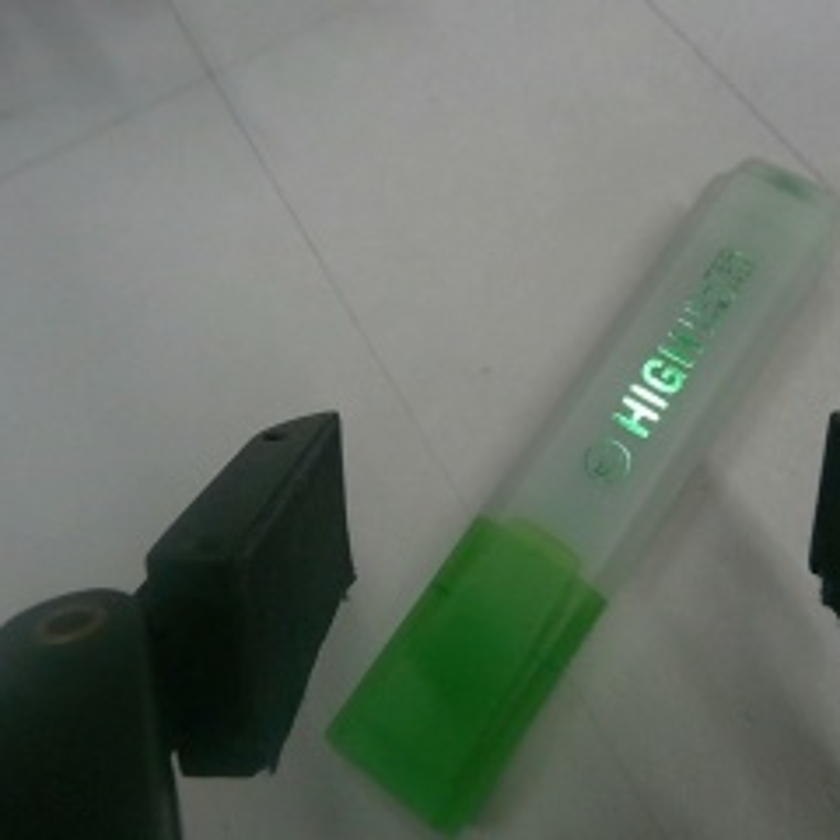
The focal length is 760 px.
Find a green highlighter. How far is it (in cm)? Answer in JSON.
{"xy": [449, 694], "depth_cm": 10.6}
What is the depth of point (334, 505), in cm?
9.3
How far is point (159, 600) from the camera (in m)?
0.067
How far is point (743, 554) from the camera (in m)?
0.123
